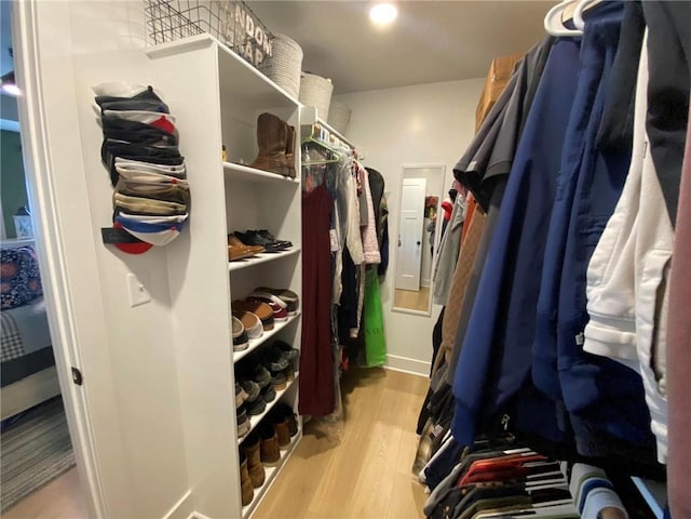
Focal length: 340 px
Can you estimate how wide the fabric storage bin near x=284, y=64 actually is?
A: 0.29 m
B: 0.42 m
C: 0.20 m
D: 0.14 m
A

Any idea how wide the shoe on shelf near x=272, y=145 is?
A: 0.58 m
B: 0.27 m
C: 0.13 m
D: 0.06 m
C

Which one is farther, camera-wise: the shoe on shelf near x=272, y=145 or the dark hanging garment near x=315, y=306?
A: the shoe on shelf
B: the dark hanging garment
B

